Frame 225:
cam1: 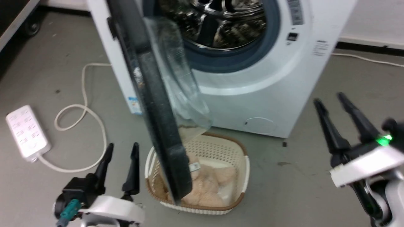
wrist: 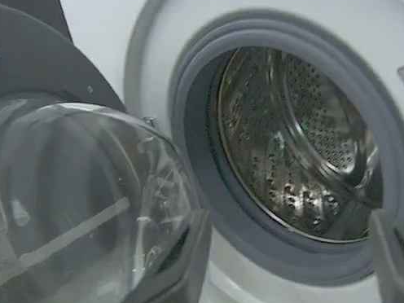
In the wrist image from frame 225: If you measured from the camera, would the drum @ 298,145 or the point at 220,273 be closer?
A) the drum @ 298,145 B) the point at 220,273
B
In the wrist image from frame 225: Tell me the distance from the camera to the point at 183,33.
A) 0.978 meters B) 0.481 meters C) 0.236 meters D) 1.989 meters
B
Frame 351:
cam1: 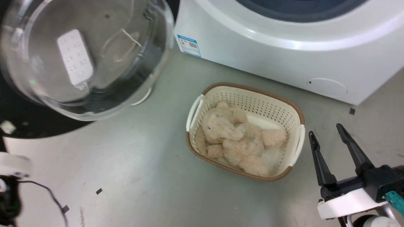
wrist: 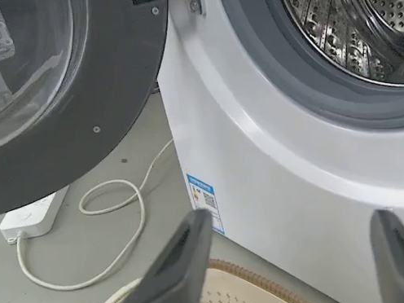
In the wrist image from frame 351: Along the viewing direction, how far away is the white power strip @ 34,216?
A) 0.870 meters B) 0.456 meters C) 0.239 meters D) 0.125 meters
A
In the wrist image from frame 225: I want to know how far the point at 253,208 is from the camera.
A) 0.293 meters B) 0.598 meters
B
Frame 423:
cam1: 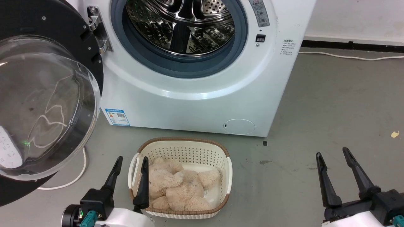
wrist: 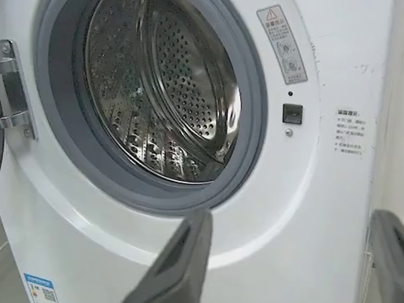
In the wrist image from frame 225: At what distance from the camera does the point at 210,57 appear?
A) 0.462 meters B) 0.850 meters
A
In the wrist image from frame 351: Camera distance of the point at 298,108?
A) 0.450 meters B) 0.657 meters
A
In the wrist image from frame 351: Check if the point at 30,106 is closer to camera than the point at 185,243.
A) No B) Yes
A
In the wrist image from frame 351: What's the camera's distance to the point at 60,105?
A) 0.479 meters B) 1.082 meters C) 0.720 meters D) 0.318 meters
A
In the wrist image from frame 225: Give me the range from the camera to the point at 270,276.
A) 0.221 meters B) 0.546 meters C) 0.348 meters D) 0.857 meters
B
